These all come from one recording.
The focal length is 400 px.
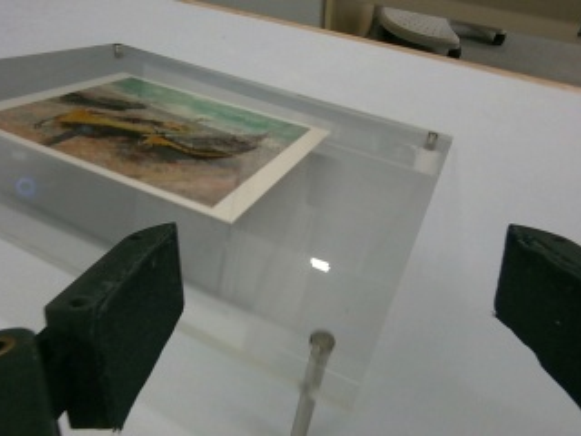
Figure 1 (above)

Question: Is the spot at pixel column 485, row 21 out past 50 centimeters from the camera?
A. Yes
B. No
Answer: A. Yes

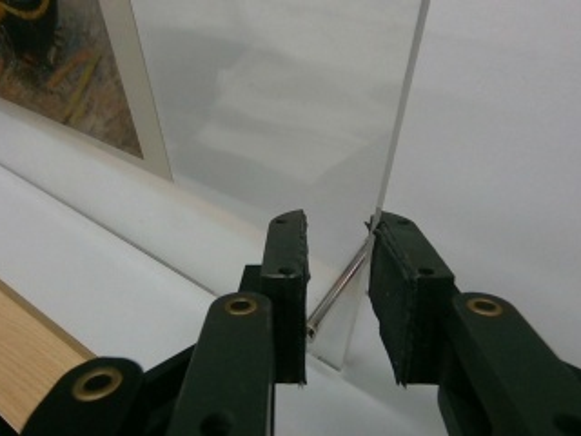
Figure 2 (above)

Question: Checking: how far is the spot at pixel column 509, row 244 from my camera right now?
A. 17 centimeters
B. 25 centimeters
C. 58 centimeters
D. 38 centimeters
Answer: A. 17 centimeters

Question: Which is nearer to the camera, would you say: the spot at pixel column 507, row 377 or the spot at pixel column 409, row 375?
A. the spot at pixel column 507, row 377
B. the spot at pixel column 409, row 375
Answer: A. the spot at pixel column 507, row 377

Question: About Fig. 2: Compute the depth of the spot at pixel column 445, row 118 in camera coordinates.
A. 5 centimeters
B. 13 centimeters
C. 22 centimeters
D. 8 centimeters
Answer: C. 22 centimeters

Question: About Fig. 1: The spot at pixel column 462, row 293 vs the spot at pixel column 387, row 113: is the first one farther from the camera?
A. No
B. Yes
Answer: A. No

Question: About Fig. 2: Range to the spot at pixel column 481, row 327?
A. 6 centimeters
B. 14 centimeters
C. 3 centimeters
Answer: A. 6 centimeters

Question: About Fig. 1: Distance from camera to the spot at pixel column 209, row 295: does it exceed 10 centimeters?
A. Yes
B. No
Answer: A. Yes

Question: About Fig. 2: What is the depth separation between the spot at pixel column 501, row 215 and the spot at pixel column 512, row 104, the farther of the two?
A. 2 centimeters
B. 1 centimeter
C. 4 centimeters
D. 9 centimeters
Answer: C. 4 centimeters

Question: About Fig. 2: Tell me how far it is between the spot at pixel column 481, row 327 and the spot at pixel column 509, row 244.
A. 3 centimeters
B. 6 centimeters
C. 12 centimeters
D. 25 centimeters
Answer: C. 12 centimeters

